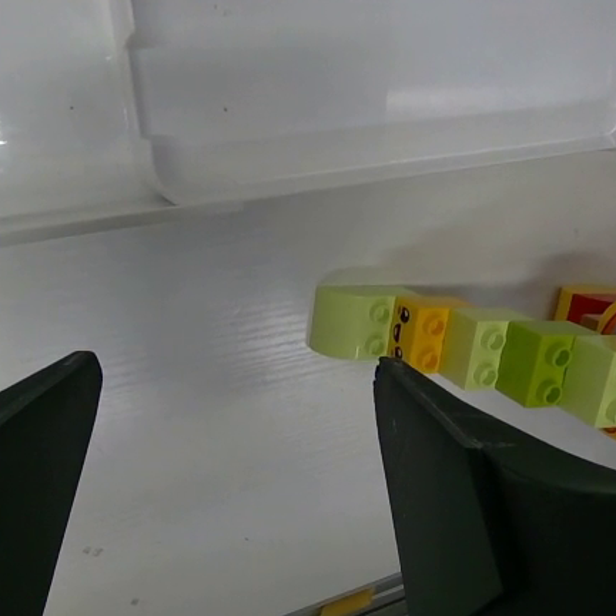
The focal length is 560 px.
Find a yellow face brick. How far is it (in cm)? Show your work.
Pixel: (421, 317)
Opposite edges: (394, 315), (443, 337)
Apparent size = sqrt((443 - 394)**2 + (337 - 315)**2) = 54 px
Real size ~ 2.3 cm
Depth = focal length * real size / apparent size = 560 * 2.3 / 54 = 23.9 cm
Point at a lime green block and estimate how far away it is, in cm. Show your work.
Pixel: (475, 334)
Opposite edges: (454, 382), (494, 308)
Apparent size = sqrt((494 - 454)**2 + (382 - 308)**2) = 84 px
Real size ~ 3.7 cm
Depth = focal length * real size / apparent size = 560 * 3.7 / 84 = 24.7 cm
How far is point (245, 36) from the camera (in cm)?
21.9
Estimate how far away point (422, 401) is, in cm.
10.6
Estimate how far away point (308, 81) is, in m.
0.23
